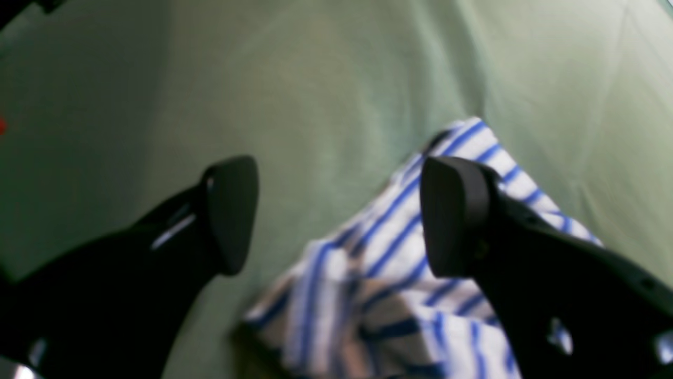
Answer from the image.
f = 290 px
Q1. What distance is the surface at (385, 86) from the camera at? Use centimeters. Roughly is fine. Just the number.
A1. 20

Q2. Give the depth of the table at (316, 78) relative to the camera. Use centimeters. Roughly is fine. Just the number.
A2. 19

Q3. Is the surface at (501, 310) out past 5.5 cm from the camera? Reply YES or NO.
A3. YES

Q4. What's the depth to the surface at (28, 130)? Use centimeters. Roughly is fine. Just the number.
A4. 15

